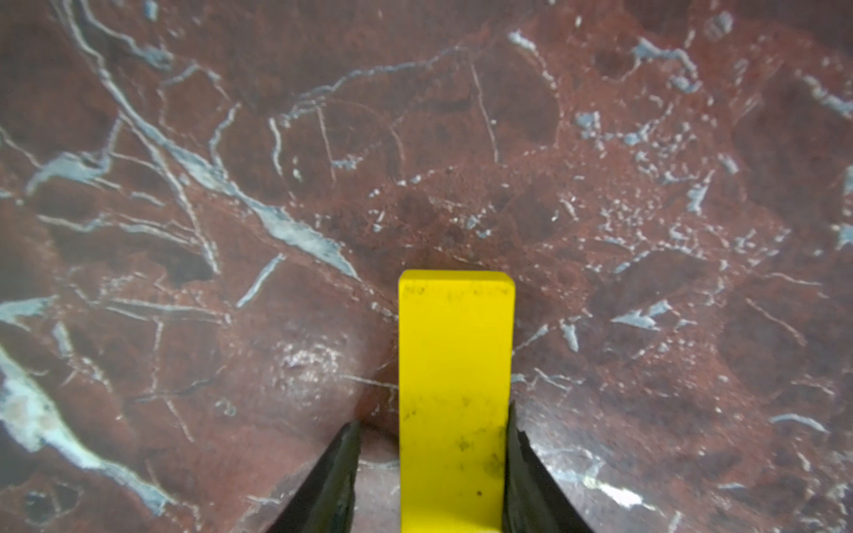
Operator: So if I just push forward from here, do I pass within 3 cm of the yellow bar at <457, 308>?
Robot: No
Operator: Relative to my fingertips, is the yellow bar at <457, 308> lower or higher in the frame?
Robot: Higher
